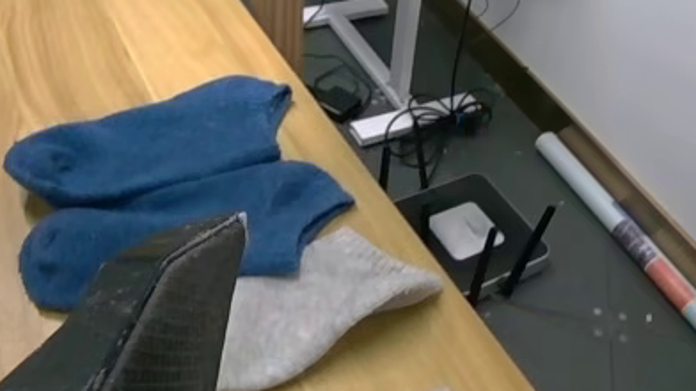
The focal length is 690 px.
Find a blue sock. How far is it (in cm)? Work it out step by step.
Pixel: (217, 127)
Endpoints: (16, 179), (286, 109)
Size in pixels = sqrt((286 - 16)^2 + (179 - 109)^2) = 279 px
Actual size: about 17.6 cm
Depth = focal length * actual size / size in pixels = 690 * 17.6 / 279 = 43.5 cm
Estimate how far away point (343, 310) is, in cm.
37.0
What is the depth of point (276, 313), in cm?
36.1
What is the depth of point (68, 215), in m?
0.390
